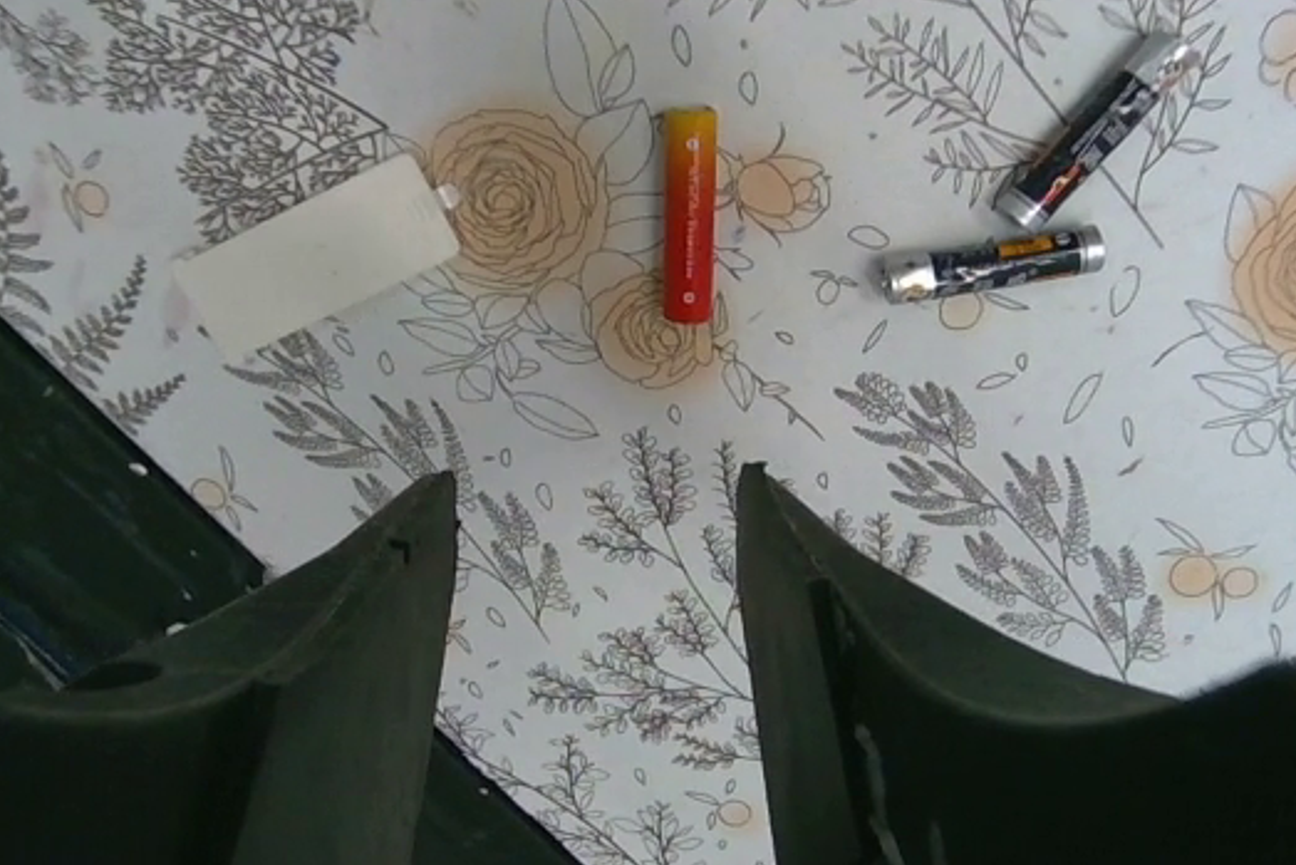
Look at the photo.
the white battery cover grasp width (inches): 0.9
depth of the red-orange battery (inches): 7.6
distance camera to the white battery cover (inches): 8.1
